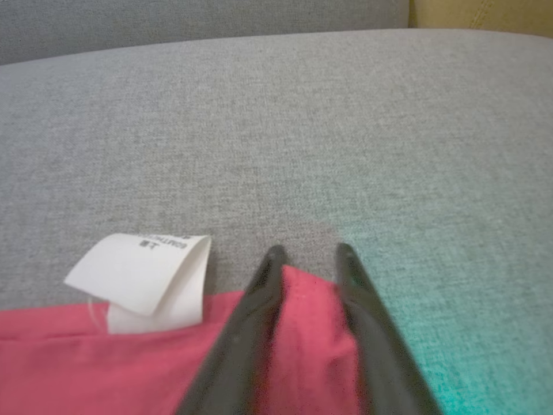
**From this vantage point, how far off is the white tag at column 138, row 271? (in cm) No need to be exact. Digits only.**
8

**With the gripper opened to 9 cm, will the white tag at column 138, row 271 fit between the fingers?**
Yes.

